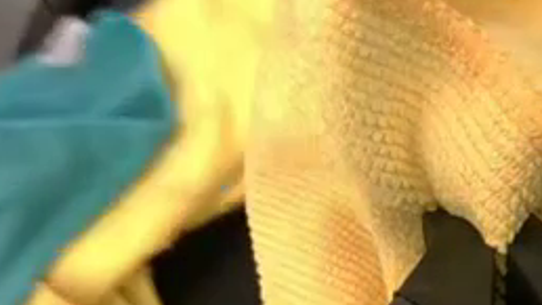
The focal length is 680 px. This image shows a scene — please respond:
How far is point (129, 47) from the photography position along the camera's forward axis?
0.436 meters

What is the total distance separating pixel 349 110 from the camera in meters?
0.106

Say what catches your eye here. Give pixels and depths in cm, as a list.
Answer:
- yellow towel [465, 177]: 9.5 cm

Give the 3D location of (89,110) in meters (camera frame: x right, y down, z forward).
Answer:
(-0.099, -0.024, 0.418)

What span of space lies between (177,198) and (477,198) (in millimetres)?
283

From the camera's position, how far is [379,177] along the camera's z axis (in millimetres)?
107

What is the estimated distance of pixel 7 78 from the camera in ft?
1.451

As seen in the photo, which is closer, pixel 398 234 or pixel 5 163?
pixel 398 234

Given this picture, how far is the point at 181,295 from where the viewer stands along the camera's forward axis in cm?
38.8

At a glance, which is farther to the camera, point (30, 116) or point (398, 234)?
point (30, 116)

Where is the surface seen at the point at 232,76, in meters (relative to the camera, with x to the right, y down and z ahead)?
(-0.019, -0.041, 0.385)

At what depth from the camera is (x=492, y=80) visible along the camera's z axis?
0.314 feet

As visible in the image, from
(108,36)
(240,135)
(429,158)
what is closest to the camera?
(429,158)

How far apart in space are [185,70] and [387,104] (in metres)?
0.317

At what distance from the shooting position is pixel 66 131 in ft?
1.258

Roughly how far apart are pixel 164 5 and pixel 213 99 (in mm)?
94

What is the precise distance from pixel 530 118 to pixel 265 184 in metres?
0.064

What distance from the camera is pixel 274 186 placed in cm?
14.1
